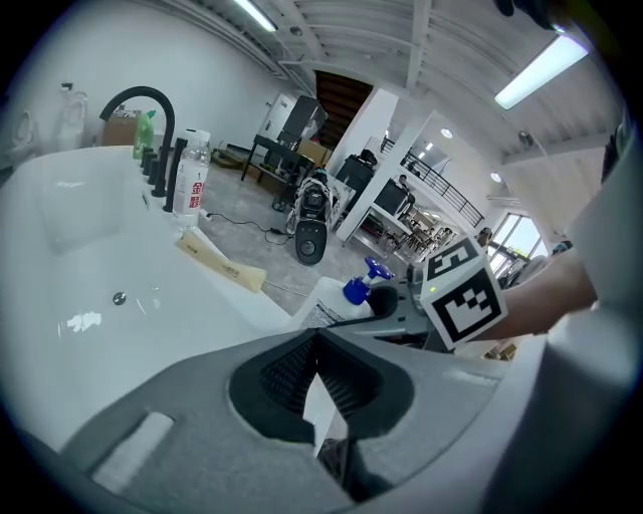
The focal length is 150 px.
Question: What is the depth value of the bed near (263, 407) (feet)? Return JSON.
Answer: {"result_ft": null}

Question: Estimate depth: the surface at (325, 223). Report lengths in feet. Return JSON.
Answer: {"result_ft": 4.8}

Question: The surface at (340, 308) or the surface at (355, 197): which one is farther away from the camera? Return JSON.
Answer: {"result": "surface at (355, 197)"}

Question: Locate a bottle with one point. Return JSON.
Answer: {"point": [342, 298]}

